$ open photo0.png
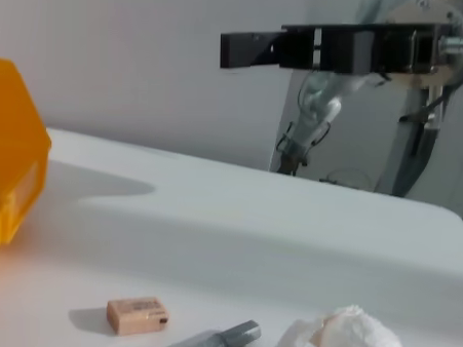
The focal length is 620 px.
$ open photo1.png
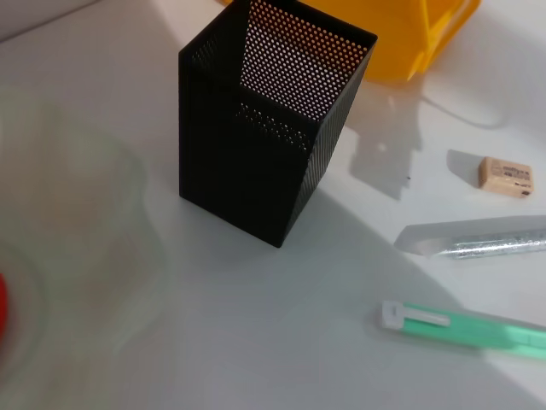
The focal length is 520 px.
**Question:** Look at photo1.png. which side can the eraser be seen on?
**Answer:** right

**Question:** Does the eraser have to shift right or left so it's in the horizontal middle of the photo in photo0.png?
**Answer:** right

